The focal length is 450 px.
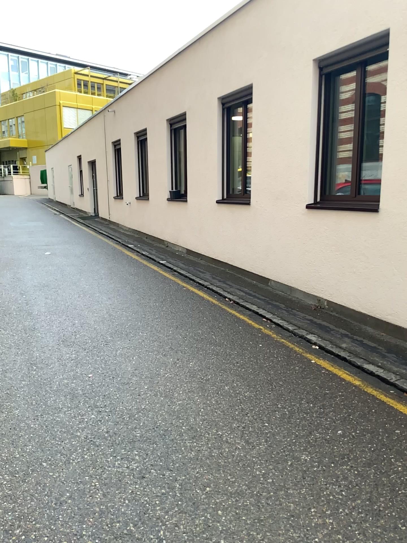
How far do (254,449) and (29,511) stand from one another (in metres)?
1.24

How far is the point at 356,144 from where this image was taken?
4.70 metres

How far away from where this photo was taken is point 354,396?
3381mm

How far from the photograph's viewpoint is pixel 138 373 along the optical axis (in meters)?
3.64

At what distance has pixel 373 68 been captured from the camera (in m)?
4.50

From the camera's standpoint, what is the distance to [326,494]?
7.55 feet

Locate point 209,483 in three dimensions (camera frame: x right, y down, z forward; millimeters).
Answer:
(37, 1129, 2332)

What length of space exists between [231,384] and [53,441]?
4.63ft

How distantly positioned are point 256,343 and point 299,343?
424mm

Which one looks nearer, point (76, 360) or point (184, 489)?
point (184, 489)

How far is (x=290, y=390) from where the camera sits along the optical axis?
3453mm

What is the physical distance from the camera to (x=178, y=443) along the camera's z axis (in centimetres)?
268

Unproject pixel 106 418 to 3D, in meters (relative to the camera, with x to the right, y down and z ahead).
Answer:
(-0.63, 0.99, 2.94)

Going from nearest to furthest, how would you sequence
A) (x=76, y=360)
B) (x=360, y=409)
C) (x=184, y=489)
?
(x=184, y=489), (x=360, y=409), (x=76, y=360)

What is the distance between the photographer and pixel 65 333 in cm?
448

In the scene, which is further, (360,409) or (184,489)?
(360,409)

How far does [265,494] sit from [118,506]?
73cm

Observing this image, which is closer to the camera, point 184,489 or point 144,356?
point 184,489

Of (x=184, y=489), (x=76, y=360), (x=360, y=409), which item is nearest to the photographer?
(x=184, y=489)

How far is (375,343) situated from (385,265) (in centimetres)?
80

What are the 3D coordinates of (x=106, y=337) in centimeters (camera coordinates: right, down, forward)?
(-95, 70, 443)

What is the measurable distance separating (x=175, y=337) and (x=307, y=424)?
1883 mm

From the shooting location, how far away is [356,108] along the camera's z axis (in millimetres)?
4699
